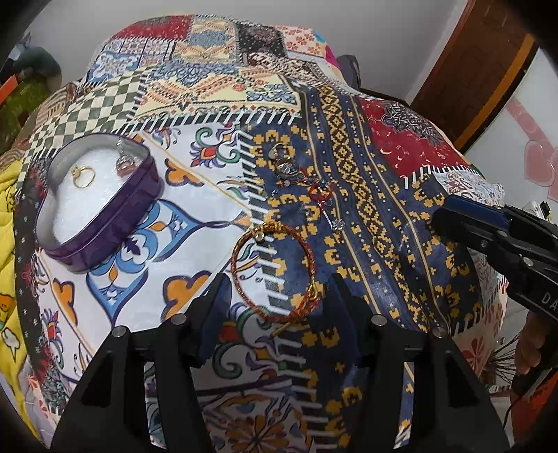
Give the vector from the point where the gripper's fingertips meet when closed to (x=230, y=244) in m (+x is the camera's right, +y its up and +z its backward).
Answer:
(-0.032, 0.022, -0.004)

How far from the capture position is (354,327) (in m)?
0.074

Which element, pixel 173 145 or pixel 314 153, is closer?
pixel 173 145

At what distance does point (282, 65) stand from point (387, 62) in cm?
156.2

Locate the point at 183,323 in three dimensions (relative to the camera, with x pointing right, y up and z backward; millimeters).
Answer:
(-37, -38, -70)

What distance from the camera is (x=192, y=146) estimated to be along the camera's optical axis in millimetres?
167

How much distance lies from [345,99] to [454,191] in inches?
6.49

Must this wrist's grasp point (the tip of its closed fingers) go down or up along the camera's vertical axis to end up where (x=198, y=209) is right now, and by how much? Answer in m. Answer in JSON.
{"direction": "up", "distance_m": 0.045}

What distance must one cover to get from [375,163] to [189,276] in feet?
0.694

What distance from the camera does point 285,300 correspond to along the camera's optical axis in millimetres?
123

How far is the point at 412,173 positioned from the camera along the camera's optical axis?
0.187 metres

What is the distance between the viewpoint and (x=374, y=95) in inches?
63.42

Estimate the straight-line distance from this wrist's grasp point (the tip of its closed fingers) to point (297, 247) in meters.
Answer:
0.026

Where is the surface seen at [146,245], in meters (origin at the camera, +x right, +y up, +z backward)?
(-0.084, -0.013, -0.116)

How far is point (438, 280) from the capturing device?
144mm

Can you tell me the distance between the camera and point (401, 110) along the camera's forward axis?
0.796ft

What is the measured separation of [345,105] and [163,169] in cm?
21.1

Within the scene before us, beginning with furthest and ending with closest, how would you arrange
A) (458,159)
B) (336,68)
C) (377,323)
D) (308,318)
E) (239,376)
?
(336,68)
(458,159)
(308,318)
(239,376)
(377,323)

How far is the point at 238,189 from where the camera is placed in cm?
15.6

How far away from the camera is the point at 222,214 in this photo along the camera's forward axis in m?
0.144

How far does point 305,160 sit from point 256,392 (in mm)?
188

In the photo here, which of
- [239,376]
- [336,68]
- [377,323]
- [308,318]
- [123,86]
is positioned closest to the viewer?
[377,323]

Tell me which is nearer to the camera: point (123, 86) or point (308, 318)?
point (308, 318)

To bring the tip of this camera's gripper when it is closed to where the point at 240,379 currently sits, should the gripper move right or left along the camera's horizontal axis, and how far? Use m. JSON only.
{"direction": "left", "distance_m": 0.021}

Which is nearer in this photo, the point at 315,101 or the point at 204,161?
the point at 204,161

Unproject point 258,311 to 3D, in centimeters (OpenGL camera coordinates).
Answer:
(-1.2, -5.0, -11.7)

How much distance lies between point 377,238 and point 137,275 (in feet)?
0.596
